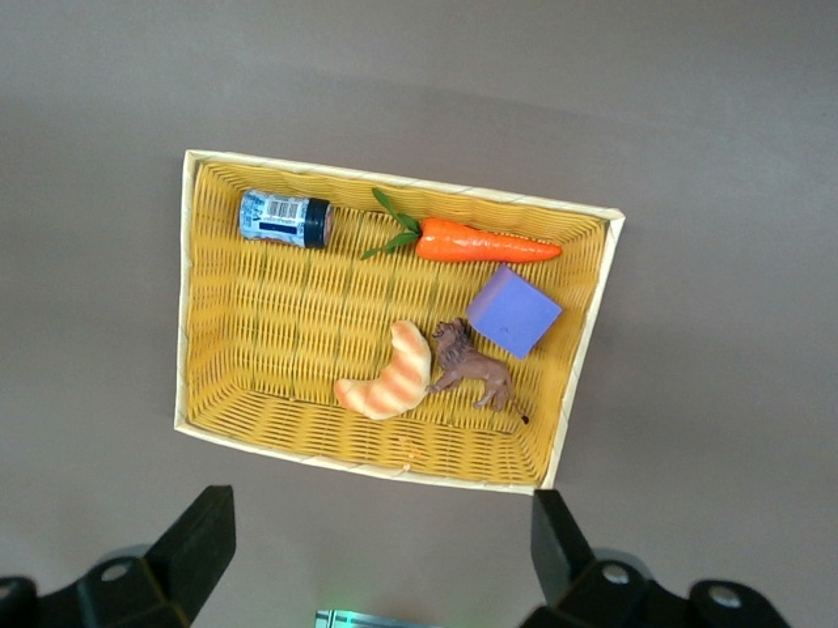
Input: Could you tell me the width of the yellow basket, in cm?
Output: 38 cm
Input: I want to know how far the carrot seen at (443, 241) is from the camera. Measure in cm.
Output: 48 cm
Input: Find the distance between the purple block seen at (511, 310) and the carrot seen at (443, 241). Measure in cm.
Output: 9 cm
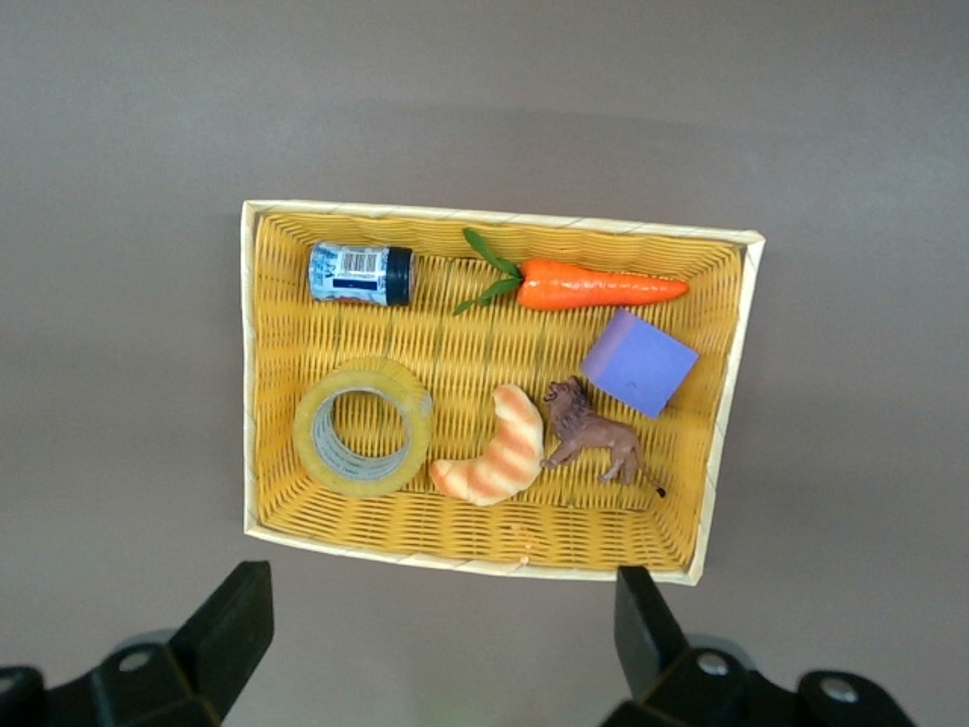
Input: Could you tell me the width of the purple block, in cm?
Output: 7 cm
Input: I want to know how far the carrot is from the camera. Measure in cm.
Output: 47 cm
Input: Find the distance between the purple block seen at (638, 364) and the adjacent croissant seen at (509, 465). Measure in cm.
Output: 14 cm
